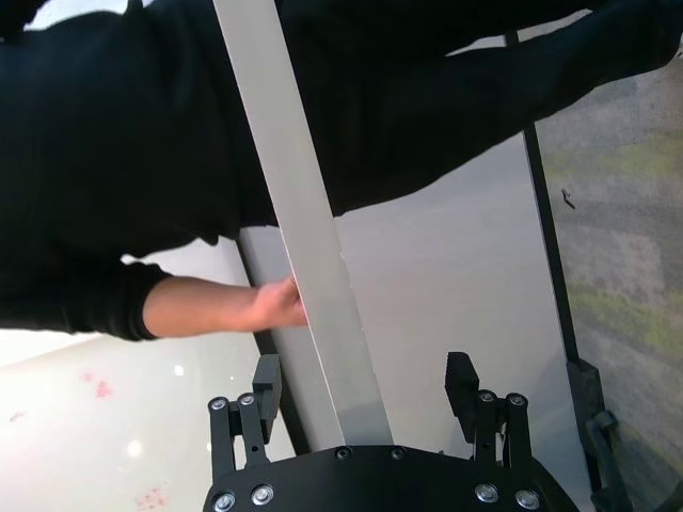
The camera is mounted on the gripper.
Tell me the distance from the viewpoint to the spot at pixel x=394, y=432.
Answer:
159.9 centimetres
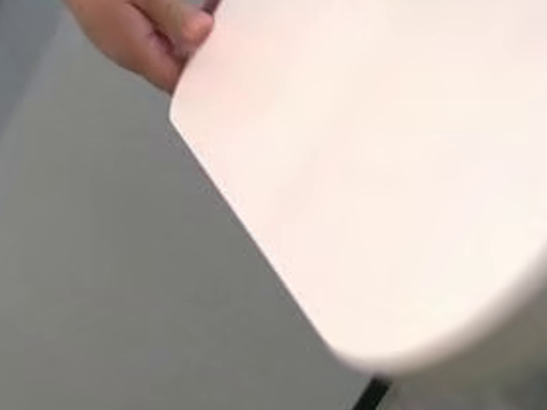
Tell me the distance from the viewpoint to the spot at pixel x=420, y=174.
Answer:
17.5 centimetres
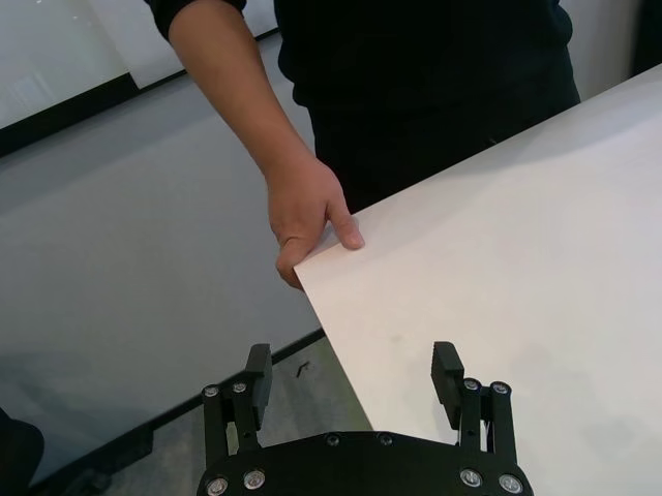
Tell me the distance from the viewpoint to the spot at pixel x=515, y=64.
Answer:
46.3 centimetres
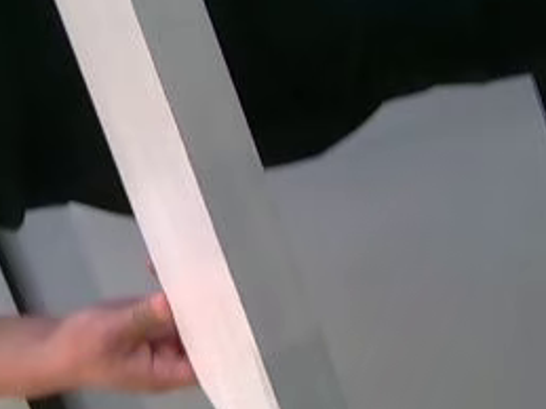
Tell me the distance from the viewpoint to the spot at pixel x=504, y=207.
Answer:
166.8 centimetres
